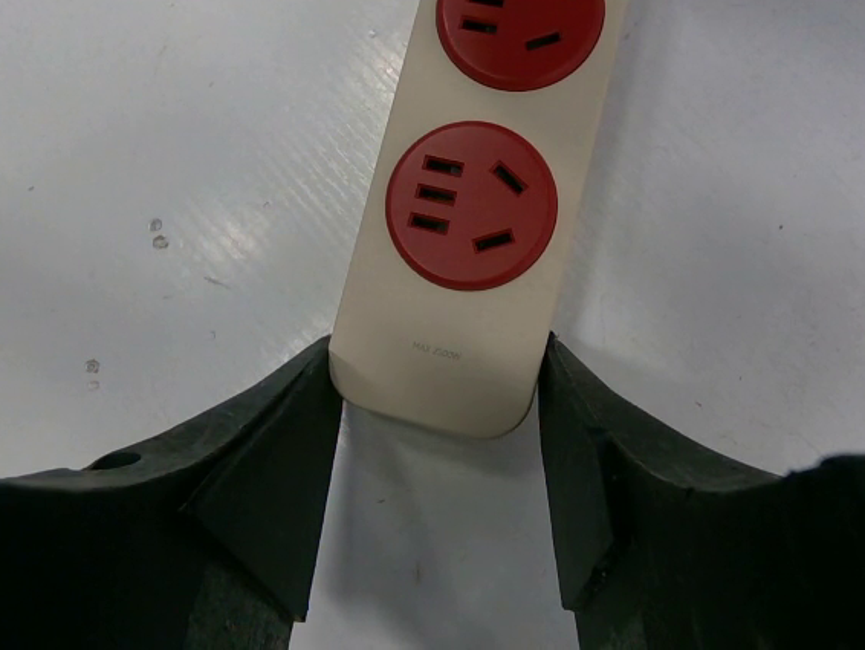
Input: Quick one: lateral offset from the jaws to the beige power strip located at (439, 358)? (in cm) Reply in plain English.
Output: Maybe 0.1 centimeters right.
